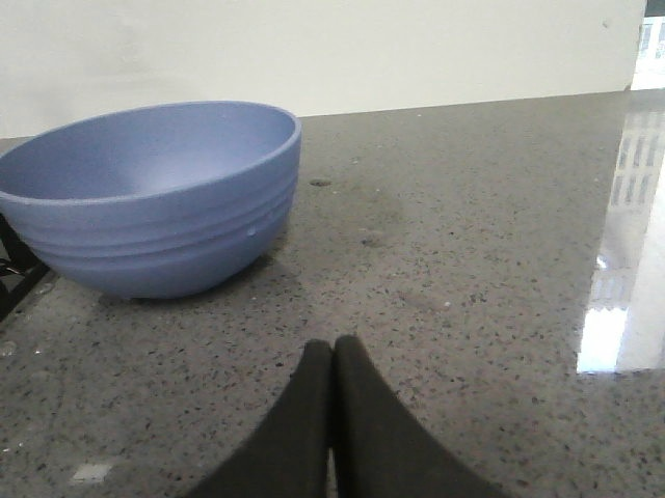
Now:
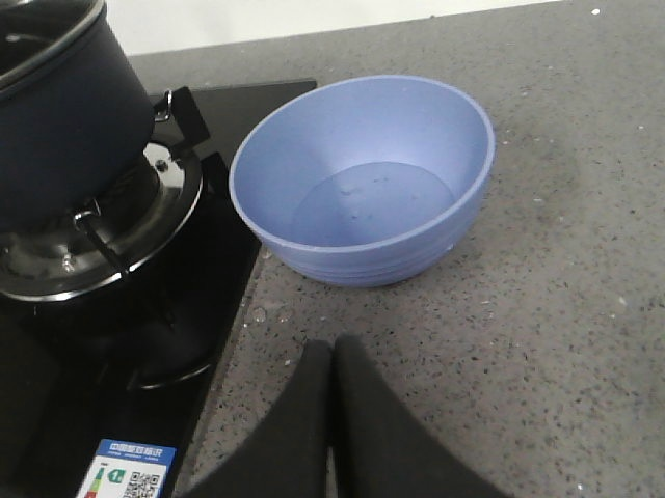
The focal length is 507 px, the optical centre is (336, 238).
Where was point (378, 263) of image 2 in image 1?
[152, 226]
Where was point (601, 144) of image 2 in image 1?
[422, 190]
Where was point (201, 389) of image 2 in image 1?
out of view
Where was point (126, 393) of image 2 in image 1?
out of view
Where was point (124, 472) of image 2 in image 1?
out of view
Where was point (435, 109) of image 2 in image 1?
[254, 134]
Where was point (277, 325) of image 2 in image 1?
[28, 357]
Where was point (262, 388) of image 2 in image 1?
out of view
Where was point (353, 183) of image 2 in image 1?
hidden
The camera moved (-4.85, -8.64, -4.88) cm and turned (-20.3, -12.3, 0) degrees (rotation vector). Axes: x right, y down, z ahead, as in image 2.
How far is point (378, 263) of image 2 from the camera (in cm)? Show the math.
Match in image 1: (152, 226)
Lens distortion: small
Without the rotation = (152, 226) rotated by (20.3, 12.3, 0) degrees = (260, 42)
Parallax in y = 42 − 263 = -221 px
Pixels from centre = 42 − 238 = -196 px
Depth = (focal length × move down − pixels from centre × move ahead) ÷ parallax = (507 × (-8.64) − (-196) × (-4.88)) ÷ (-221) = (-4380.48 − 956.48) ÷ (-221) = -5336.96 ÷ (-221) = 24.1 cm
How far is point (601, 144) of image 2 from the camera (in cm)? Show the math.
Match in image 1: (422, 190)
Lens distortion: small
Without the rotation = (422, 190) rotated by (20.3, 12.3, 0) degrees = (558, -17)
Parallax in y = -17 − 144 = -161 px
Pixels from centre = -17 − 238 = -255 px
Depth = (focal length × move down − pixels from centre × move ahead) ÷ parallax = (507 × (-8.64) − (-255) × (-4.88)) ÷ (-161) = (-4380.48 − 1244.4) ÷ (-161) = -5624.88 ÷ (-161) = 34.9 cm
